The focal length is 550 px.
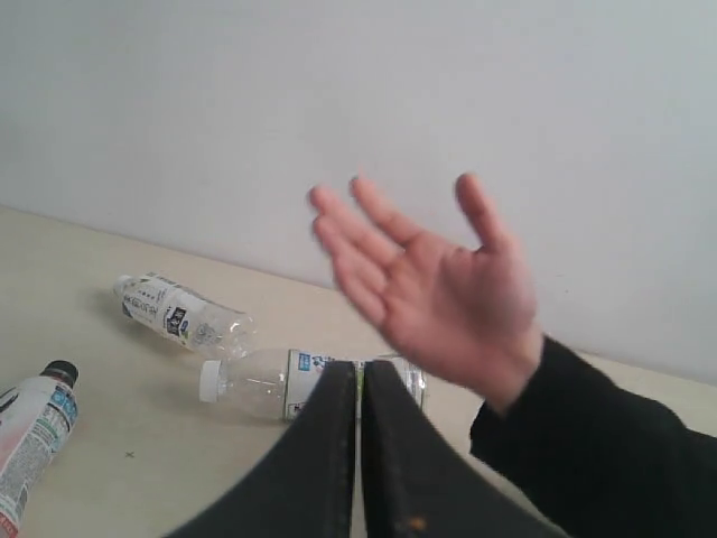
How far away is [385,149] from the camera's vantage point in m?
0.72

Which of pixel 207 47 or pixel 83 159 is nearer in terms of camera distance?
pixel 207 47

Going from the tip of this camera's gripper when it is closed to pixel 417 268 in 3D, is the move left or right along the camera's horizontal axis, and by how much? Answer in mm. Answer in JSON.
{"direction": "right", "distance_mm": 36}

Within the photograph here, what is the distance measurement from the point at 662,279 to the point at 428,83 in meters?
0.38

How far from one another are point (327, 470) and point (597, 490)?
280mm

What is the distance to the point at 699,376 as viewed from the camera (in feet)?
2.37

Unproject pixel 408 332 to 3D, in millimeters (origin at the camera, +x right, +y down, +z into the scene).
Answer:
(31, 51, 329)

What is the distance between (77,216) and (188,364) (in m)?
0.44

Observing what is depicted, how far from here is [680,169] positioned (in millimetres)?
628

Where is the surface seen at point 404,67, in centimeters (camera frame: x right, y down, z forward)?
(5.8, -21.8, 67.2)

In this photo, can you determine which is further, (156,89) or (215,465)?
(156,89)

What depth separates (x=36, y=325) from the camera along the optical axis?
672mm

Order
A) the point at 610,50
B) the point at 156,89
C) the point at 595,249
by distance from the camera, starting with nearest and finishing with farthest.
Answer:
1. the point at 610,50
2. the point at 595,249
3. the point at 156,89

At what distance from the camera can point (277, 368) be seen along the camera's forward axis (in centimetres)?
55.5

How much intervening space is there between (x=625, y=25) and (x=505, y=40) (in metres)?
0.12

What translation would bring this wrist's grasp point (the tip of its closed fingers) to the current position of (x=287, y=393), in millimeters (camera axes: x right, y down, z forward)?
(-70, 110, 422)

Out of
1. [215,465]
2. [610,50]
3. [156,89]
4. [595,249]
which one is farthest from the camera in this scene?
[156,89]

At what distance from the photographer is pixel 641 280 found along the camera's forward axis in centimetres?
69.3

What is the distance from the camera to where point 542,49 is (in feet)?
2.03

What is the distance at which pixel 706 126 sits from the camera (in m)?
0.60

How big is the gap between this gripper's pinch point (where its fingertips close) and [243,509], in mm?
57

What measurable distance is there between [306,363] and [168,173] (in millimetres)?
438

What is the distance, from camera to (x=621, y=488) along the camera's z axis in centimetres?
29.4

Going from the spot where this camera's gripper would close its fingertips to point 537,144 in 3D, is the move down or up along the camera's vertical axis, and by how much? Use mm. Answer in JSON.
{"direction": "up", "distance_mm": 157}

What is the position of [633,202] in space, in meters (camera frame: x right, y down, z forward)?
(0.326, -0.053, 0.657)

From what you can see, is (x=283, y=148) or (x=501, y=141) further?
(x=283, y=148)

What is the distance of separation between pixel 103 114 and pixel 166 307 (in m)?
0.36
